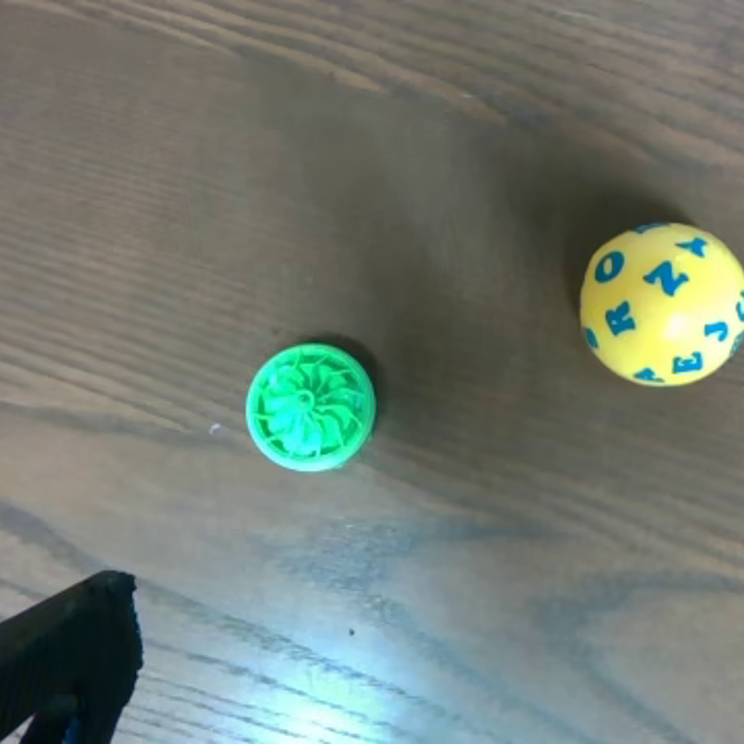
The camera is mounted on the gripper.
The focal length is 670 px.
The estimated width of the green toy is 0.051 m.
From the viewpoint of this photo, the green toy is 0.269 m away.
